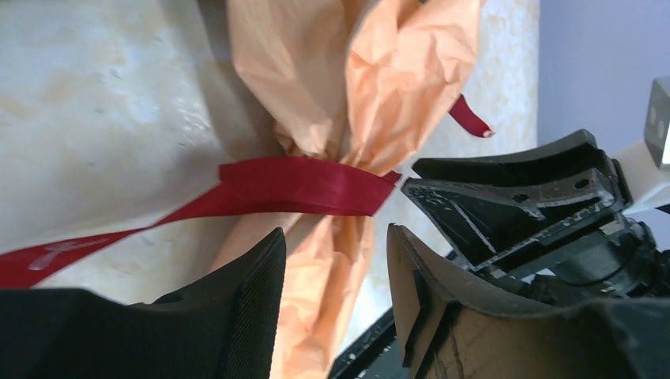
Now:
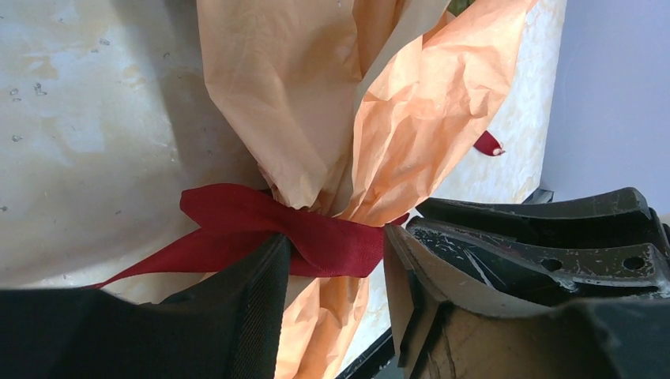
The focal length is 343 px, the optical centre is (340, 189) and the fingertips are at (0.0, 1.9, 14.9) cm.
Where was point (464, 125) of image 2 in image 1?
[441, 91]
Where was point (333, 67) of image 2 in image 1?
[329, 41]
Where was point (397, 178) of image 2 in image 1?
[390, 139]
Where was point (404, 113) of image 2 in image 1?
[389, 81]
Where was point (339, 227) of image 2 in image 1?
[343, 171]
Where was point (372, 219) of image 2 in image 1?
[371, 171]
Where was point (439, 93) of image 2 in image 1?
[418, 67]
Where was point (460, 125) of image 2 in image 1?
[438, 91]
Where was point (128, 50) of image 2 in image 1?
[174, 45]
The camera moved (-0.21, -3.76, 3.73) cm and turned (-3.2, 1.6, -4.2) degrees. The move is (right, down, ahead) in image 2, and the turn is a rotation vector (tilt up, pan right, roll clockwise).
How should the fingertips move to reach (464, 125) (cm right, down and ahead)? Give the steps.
Match in image 1: (441, 91)
Lens distortion: small
Corrected for the turn = (441, 91) rotated by (3.2, -1.6, 4.2) degrees = (440, 78)
Shift in y = 78 - 125 = -47 px
Pixels from centre = 78 - 189 = -111 px
Depth = (focal length * move down - pixels from centre * move ahead) / shift = (343 * (-3.76) - (-111) * 3.73) / (-47) = (-1289.68 - (-414.03)) / (-47) = -875.65 / (-47) = 18.6 cm
Right of the camera = (x - centre x) * depth / focal length = (464 - 340) * 18.6 / 343 = 6.7 cm
Down from the camera = (y - centre y) * depth / focal length = (125 - 189) * 18.6 / 343 = -3.5 cm
Offset = (right, down, depth) - fingertips = (6.7, -3.5, 18.6) - (0.0, 1.9, 14.9) = (6.7, -5.4, 3.7) cm
Between the fingers? no
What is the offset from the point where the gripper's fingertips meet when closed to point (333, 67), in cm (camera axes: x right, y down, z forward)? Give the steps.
Match in image 1: (329, 41)
Lens distortion: small
Corrected for the turn = (329, 41) rotated by (3.2, -1.6, 4.2) degrees = (331, 17)
Shift in y = 17 - 67 = -50 px
Pixels from centre = 17 - 189 = -172 px
Depth = (focal length * move down - pixels from centre * move ahead) / shift = (343 * (-3.76) - (-172) * 3.73) / (-50) = (-1289.68 - (-641.56)) / (-50) = -648.12 / (-50) = 13.0 cm
Right of the camera = (x - centre x) * depth / focal length = (333 - 340) * 13.0 / 343 = -0.3 cm
Down from the camera = (y - centre y) * depth / focal length = (67 - 189) * 13.0 / 343 = -4.6 cm
Offset = (right, down, depth) - fingertips = (-0.3, -4.6, 13.0) - (0.0, 1.9, 14.9) = (-0.3, -6.5, -1.9) cm
Between the fingers? no
